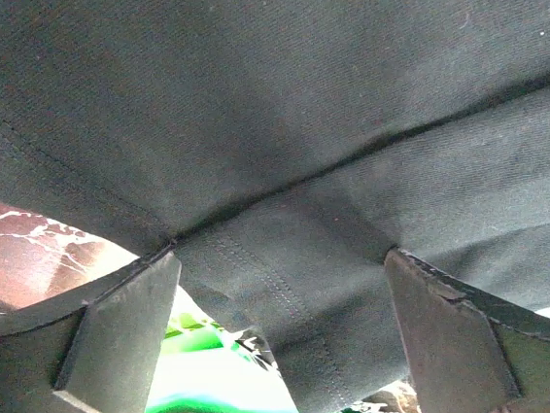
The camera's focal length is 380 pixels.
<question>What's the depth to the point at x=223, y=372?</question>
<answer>213 mm</answer>
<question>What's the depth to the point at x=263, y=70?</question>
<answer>103 mm</answer>
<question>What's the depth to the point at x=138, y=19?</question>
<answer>94 mm</answer>
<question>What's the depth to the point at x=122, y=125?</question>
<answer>116 mm</answer>
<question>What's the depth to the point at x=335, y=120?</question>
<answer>113 mm</answer>
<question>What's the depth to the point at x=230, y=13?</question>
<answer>93 mm</answer>
